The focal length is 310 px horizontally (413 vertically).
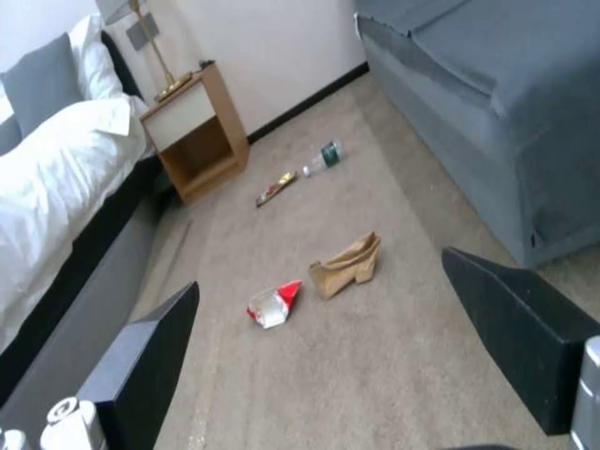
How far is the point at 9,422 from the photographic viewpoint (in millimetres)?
794

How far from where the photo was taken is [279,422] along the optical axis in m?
0.612

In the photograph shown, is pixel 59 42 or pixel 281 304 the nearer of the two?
pixel 281 304

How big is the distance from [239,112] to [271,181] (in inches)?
25.74

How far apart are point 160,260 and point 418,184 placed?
1153 mm

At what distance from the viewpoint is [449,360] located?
0.543m

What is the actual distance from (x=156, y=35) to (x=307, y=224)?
1.354 m

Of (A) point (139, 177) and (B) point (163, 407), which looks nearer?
(B) point (163, 407)

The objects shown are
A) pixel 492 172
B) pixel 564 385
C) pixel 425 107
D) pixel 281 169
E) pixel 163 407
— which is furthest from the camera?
pixel 281 169

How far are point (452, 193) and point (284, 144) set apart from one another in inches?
40.36

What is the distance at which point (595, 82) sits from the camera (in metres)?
0.392

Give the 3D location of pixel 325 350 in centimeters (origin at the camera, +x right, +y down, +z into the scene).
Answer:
(5.6, 21.4, 67.6)

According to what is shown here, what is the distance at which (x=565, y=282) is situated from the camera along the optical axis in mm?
533

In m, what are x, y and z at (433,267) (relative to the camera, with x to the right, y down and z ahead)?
(0.299, 0.078, 0.689)

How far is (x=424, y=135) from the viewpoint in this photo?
0.887m

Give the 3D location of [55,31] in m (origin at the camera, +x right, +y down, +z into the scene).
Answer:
(-1.339, -0.779, 1.666)

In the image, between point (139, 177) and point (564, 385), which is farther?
point (139, 177)

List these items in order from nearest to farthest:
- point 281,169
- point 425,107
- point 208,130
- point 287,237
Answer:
point 425,107 → point 287,237 → point 281,169 → point 208,130

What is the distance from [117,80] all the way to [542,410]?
2058mm

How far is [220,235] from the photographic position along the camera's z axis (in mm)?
1309

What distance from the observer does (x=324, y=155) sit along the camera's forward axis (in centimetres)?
122.4

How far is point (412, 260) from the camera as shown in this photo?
73.0 cm

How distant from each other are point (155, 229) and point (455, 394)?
1617mm
